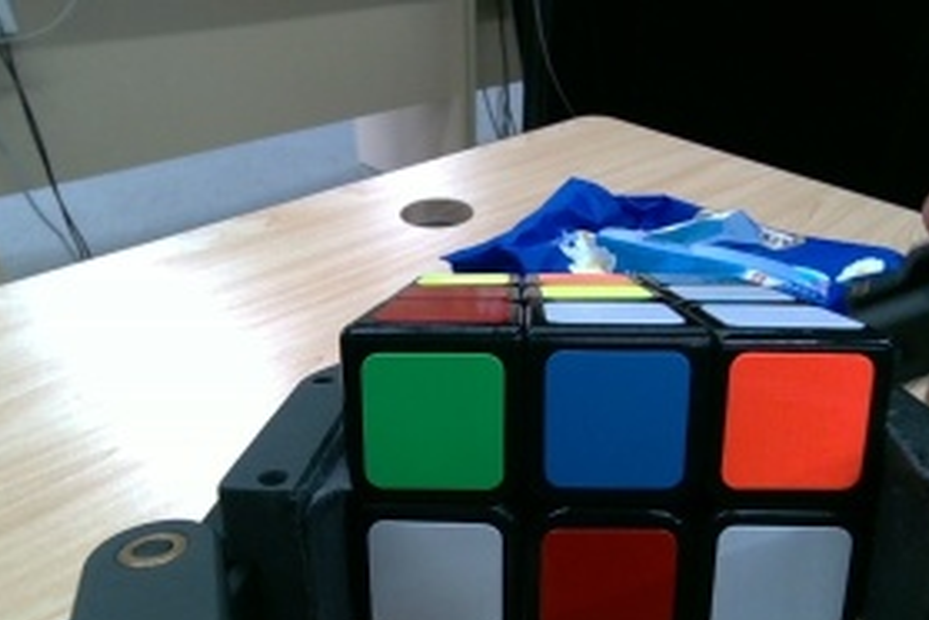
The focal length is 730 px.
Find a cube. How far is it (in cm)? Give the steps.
Location: (604, 551)
Edge pixels: (351, 528), (871, 535)
Size in pixels = sqrt((871 - 351)**2 + (535 - 528)**2) = 520 px
True size ~ 5.7 cm
Distance = focal length * true size / size in pixels = 730 * 5.7 / 520 = 8.0 cm
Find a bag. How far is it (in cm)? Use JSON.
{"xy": [660, 251], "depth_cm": 33.5}
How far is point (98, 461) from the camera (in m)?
0.290
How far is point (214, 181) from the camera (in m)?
2.080
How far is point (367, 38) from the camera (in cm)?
163.1
